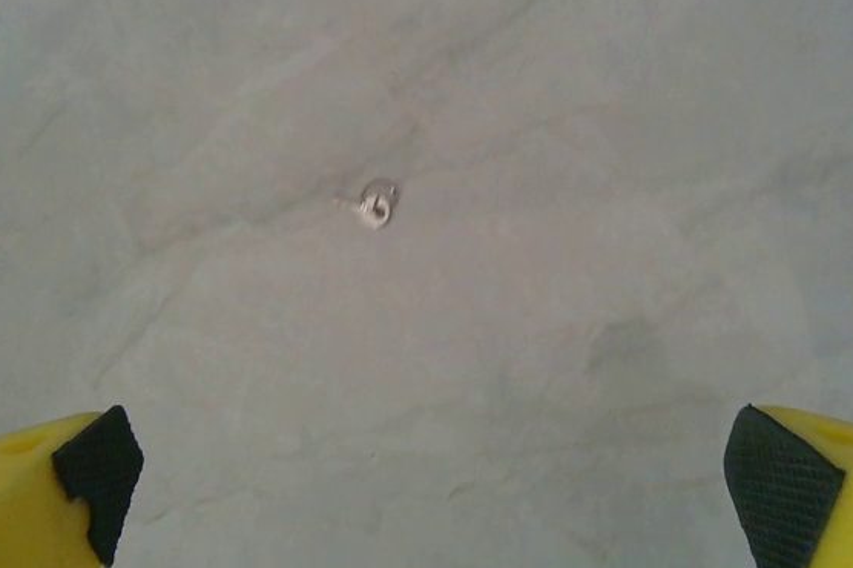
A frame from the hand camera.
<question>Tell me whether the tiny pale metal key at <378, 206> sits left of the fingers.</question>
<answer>Yes.</answer>
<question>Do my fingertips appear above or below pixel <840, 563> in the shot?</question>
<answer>Above.</answer>
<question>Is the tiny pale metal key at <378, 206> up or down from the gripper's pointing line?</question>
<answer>Down.</answer>
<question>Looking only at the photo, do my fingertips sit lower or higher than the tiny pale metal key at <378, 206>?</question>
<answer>Lower.</answer>
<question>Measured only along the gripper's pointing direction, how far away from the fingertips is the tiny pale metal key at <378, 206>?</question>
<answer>Approx. 17.4 centimeters.</answer>
